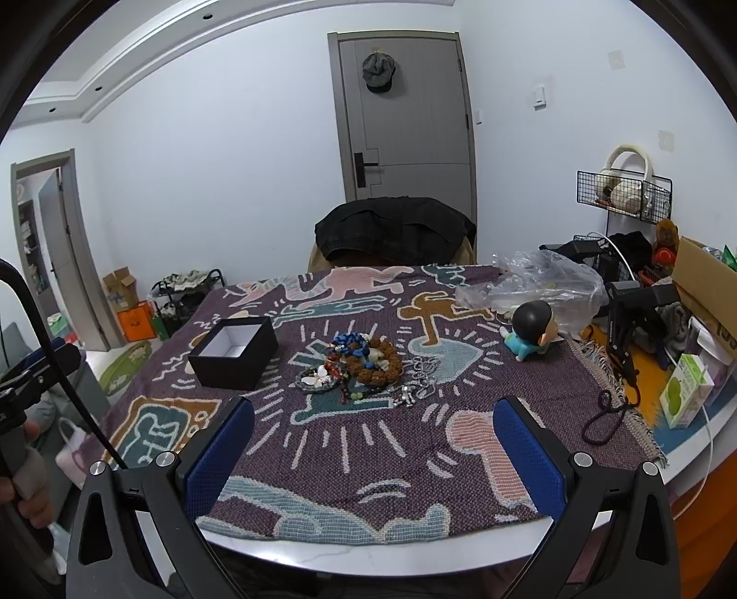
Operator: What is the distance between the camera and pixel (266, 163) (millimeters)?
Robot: 1604 mm
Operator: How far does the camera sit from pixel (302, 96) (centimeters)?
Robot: 139.3 cm
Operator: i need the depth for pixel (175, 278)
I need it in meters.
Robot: 1.790 m
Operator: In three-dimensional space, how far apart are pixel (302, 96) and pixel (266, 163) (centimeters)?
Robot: 52.5 cm
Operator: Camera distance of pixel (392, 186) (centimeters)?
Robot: 172.9 cm
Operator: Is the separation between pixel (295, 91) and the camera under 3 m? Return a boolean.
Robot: true
